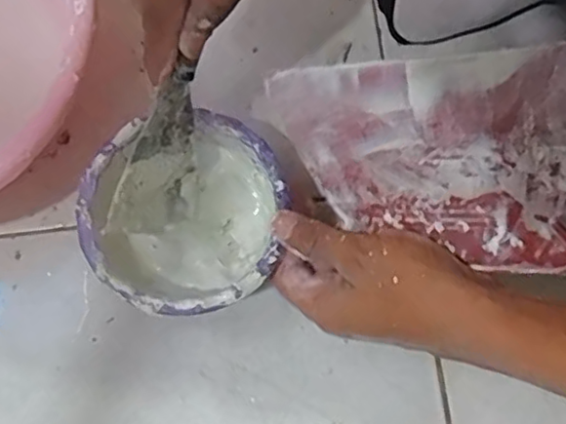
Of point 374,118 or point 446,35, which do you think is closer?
point 374,118

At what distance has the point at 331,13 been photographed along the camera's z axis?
47.4 centimetres

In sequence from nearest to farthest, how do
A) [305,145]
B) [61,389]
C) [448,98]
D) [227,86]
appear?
[448,98] → [305,145] → [61,389] → [227,86]

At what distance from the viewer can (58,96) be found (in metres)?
0.363

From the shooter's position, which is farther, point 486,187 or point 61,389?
point 61,389

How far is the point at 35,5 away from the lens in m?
0.473

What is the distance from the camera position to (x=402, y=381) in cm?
39.6

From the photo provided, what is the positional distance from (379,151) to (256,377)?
0.571 feet

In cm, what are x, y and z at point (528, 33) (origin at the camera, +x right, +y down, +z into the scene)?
(18.5, -13.4, 47.4)

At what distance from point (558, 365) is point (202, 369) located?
0.720ft

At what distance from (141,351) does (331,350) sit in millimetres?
127

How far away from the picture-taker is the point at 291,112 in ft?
1.102

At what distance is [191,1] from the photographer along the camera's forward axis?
0.311 metres

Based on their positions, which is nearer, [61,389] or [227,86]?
[61,389]

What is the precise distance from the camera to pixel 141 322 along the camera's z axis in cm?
40.7

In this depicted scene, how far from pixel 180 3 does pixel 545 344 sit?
24.2 cm

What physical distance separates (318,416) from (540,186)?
199mm

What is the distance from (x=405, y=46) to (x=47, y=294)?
0.313 m

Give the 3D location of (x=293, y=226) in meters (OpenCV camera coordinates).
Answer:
(0.006, 0.009, 0.356)

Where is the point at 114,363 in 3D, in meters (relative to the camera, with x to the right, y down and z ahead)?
(-0.113, 0.101, 0.400)

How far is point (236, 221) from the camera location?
0.418 m

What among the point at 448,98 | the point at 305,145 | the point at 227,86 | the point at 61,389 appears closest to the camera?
the point at 448,98

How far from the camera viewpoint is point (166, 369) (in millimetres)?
400
